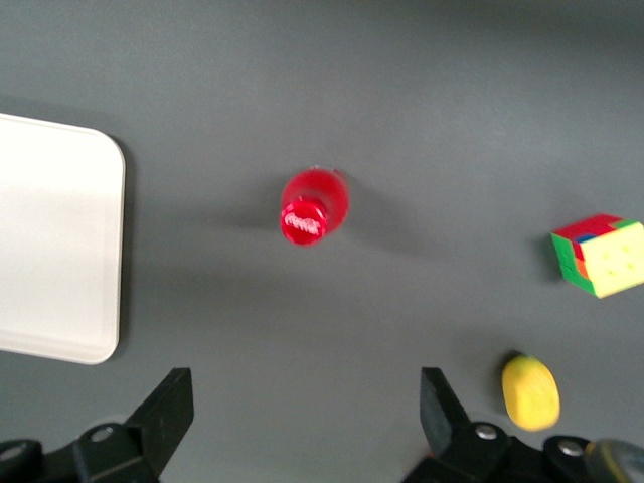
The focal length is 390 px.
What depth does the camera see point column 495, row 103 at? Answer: Estimated at 38.3 centimeters.
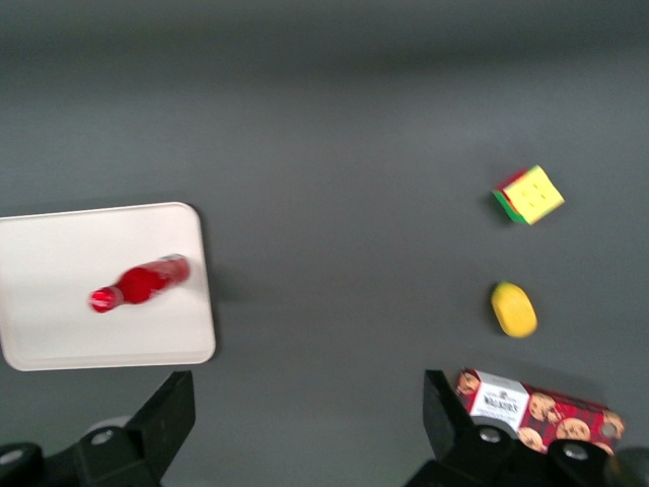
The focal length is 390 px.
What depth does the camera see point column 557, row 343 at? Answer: Estimated at 60.8 centimeters.
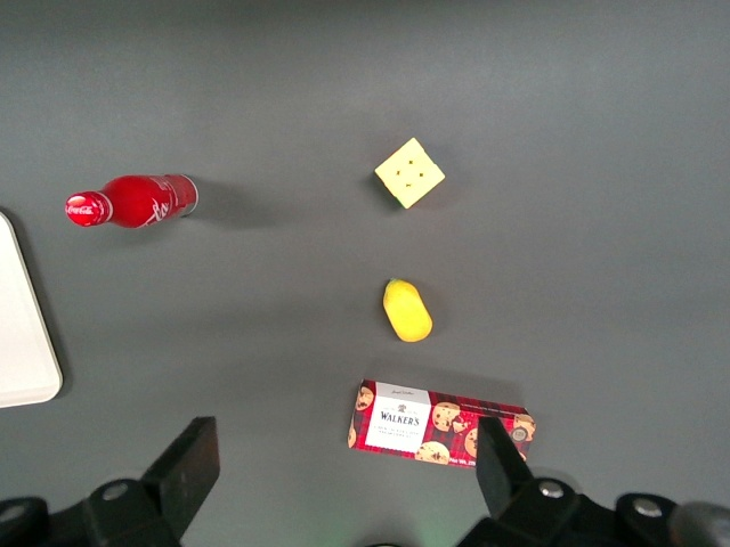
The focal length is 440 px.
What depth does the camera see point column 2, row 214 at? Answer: Estimated at 53.4 centimeters.
